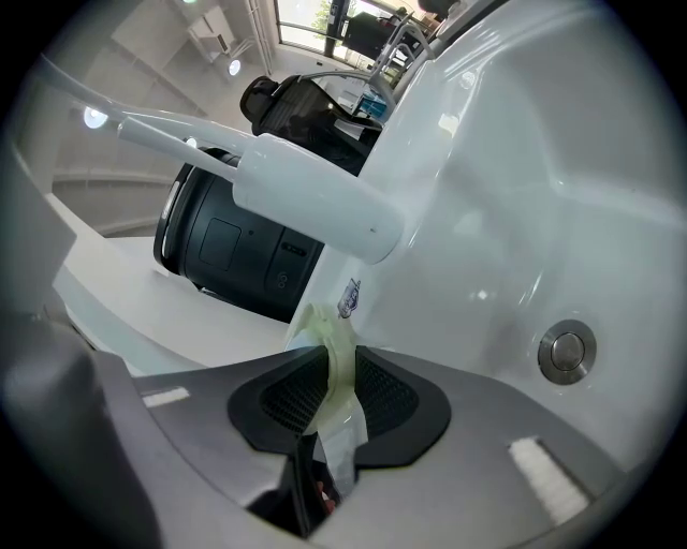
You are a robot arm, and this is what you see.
What's the range from the camera to the spot at pixel x=282, y=217? Use inches. No need to be exact.
Answer: 4 inches
Tell me how far into the scene the spot at pixel x=280, y=226 sits, measured from the camera. Use inches. No need to be exact.
Answer: 20 inches
Which of the two, the spot at pixel x=229, y=212 or the spot at pixel x=332, y=294, is further from the camera?
Answer: The spot at pixel x=229, y=212
How much distance separates the camera from the spot at pixel x=392, y=355? Use inches. No need to be exact.
Answer: 4 inches
